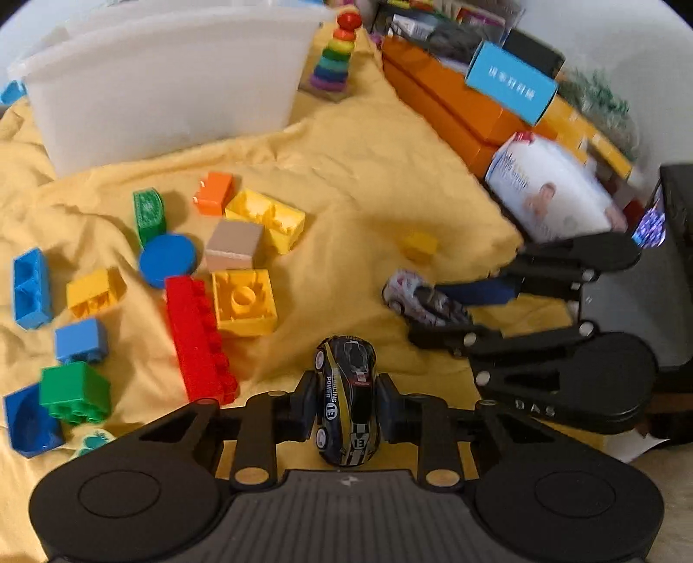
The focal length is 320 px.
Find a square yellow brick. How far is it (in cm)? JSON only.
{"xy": [244, 302], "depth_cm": 15.9}
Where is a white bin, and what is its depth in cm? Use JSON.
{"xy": [173, 82], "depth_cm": 17.1}
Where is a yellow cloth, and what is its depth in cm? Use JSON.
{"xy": [355, 173], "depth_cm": 26.1}
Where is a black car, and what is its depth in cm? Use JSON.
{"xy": [348, 401], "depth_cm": 13.3}
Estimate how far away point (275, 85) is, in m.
0.23
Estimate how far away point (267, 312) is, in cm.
16.0
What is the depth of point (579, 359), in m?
0.11
